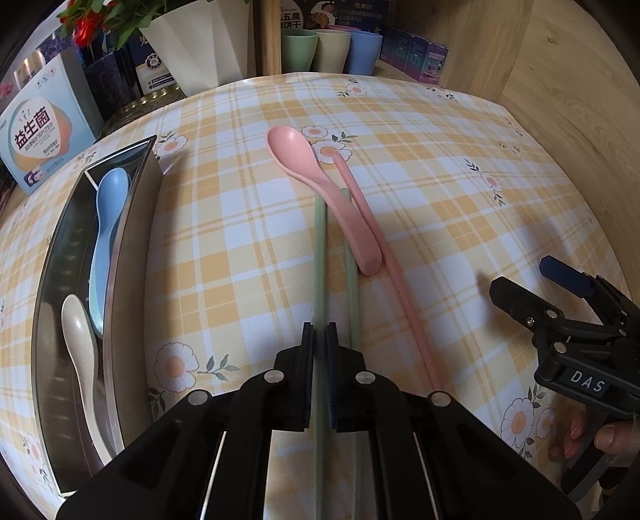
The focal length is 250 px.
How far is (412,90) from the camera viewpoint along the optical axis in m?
0.324

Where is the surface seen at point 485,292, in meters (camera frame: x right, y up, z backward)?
(0.120, -0.019, -0.148)

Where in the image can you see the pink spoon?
[320, 187]

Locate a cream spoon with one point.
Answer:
(81, 352)

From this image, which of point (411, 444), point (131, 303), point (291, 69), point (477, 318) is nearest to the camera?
point (411, 444)

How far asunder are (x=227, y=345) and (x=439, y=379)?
124 mm

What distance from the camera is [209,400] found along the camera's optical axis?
65mm

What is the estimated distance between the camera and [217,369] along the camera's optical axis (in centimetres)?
11.8

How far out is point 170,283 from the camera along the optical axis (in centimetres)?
14.0

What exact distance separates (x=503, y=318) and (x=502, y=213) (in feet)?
0.365

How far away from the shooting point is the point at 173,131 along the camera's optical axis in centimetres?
22.8

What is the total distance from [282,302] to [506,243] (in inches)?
7.57

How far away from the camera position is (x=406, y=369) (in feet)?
0.403

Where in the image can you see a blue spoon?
(106,223)

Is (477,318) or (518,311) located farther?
(477,318)

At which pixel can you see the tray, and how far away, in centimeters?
(132, 223), 12.6 centimeters

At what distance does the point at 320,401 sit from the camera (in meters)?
0.114

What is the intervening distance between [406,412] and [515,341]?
0.137 m

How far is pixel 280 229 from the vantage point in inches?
6.41

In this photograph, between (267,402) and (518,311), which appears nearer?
(267,402)

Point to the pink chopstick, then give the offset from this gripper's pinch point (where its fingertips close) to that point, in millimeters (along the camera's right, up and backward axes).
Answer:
[399, 283], offset (50, 24, -17)

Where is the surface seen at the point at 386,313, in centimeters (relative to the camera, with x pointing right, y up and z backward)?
(4.0, -2.8, -13.9)
